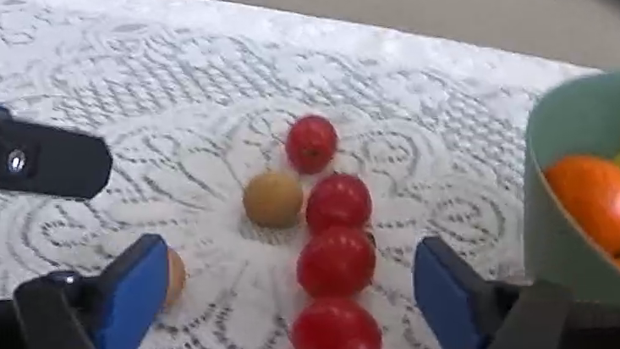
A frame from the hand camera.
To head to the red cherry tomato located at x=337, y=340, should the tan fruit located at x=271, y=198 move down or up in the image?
down
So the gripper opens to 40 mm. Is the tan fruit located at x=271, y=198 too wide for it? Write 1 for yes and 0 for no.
0
